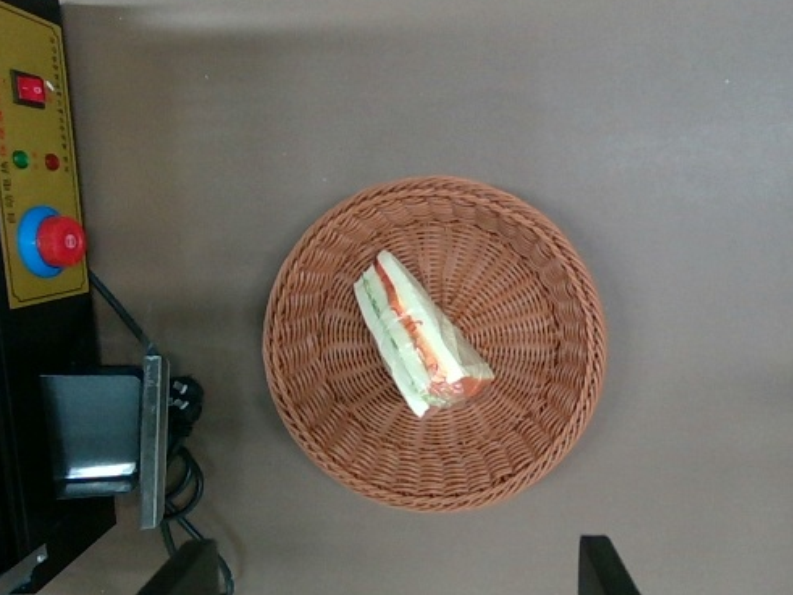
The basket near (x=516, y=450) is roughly 11 inches across.
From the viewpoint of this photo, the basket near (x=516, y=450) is 22 inches away.
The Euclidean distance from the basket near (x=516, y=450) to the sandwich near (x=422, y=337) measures 6 inches.
